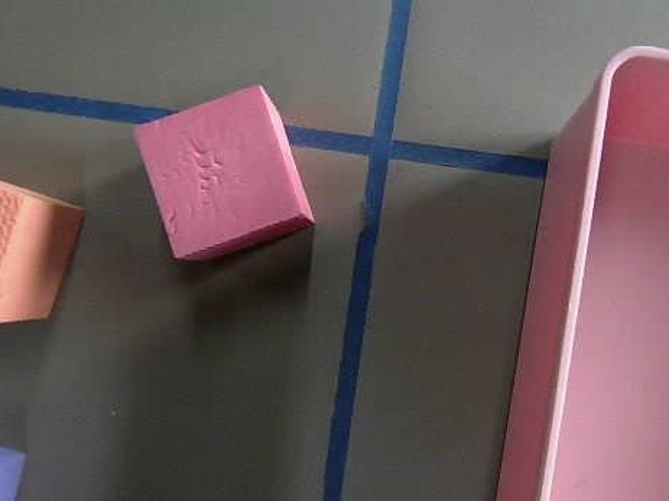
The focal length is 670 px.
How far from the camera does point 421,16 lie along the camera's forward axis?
1.154 feet

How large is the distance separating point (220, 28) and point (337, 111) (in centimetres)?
7.7

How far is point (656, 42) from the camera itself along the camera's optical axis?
34.4cm

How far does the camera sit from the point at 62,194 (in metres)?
0.361

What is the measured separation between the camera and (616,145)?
341 mm

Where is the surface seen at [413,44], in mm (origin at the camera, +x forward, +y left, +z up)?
(352, -42, 109)

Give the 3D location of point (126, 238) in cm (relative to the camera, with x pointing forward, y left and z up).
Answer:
(35.8, 11.0, 0.6)

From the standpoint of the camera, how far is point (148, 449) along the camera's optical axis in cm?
35.4

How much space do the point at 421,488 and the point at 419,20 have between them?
0.805ft

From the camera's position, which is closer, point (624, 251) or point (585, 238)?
point (585, 238)

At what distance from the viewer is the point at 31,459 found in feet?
1.175

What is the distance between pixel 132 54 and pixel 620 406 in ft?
1.035

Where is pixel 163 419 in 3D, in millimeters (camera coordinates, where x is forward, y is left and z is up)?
(354, 89, -89)

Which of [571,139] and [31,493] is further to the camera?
[31,493]

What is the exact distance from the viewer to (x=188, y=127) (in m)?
0.298

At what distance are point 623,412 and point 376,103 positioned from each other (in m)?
0.205

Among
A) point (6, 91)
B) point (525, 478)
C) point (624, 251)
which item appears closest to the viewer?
point (525, 478)

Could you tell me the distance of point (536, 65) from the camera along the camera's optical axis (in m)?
0.347

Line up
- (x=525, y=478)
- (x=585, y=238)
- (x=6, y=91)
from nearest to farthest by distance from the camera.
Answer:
(x=585, y=238)
(x=525, y=478)
(x=6, y=91)

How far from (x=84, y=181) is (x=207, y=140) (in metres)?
0.099

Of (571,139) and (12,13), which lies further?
(12,13)

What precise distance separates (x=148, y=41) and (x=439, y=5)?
0.512 ft

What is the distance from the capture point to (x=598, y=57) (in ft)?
1.133
